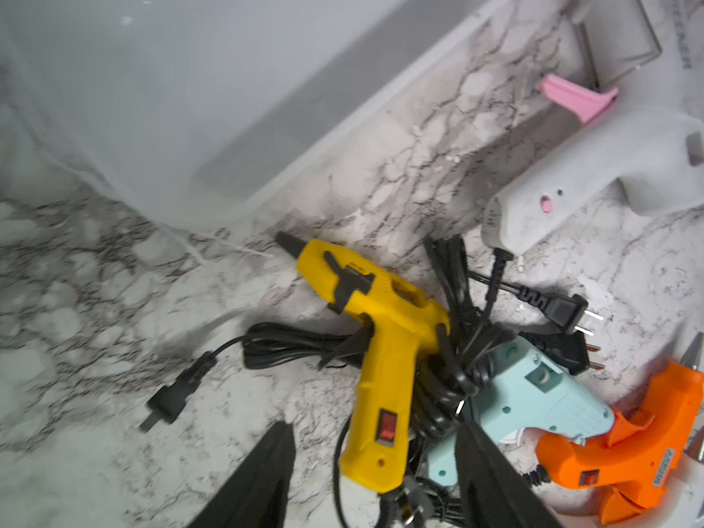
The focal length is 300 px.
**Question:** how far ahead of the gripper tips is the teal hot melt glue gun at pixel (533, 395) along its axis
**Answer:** 7.5 cm

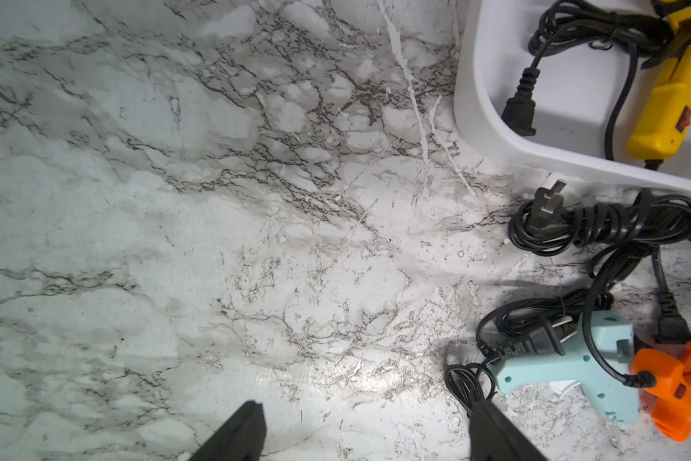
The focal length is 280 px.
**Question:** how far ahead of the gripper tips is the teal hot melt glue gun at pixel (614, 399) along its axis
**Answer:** 9.2 cm

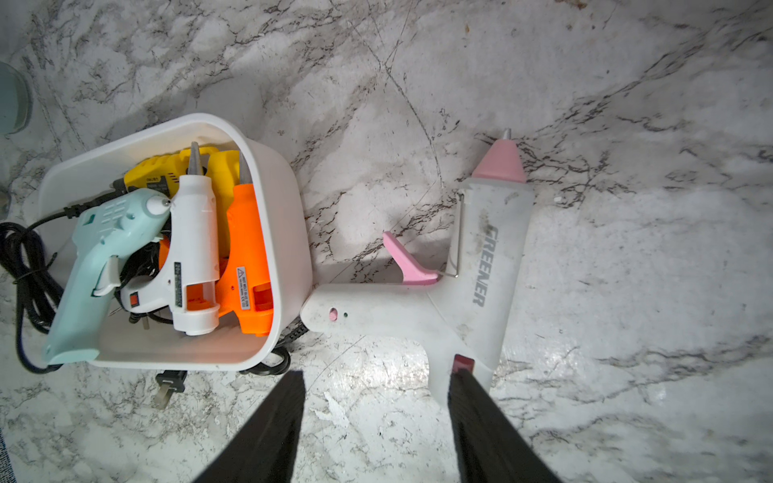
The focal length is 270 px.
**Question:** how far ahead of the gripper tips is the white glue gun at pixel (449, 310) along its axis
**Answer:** 6.6 cm

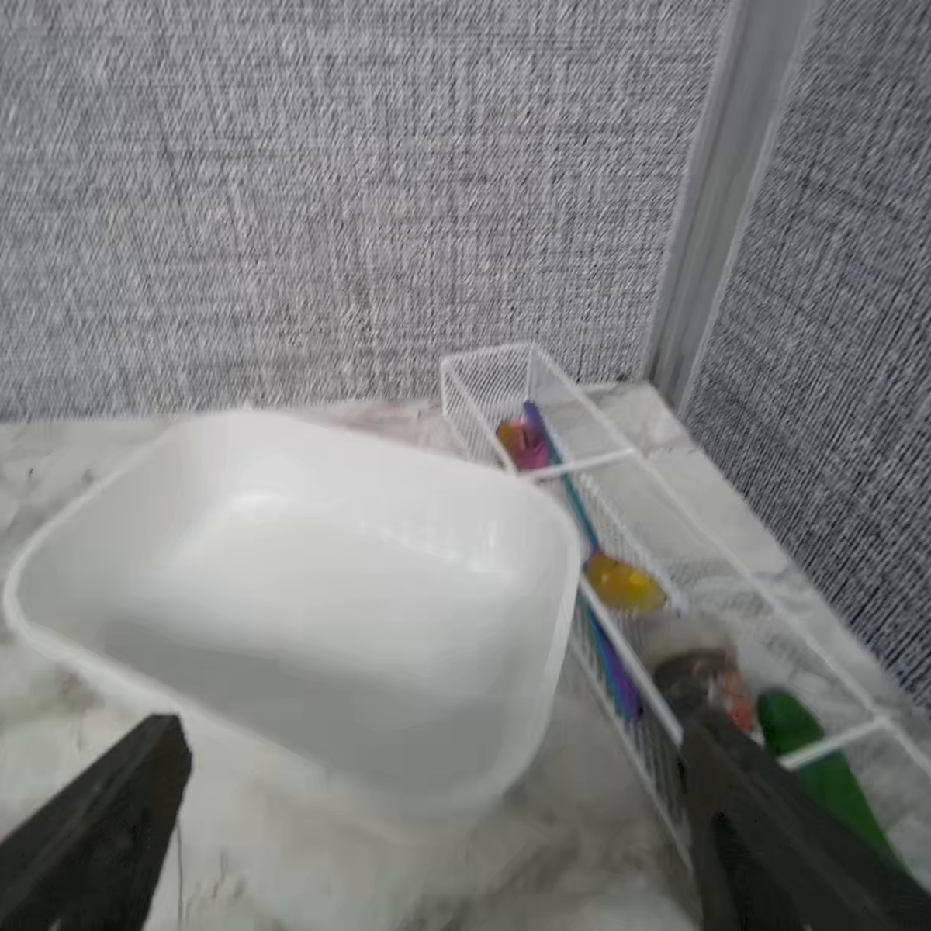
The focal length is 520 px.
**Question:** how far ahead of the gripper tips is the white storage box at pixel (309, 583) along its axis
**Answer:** 18.1 cm

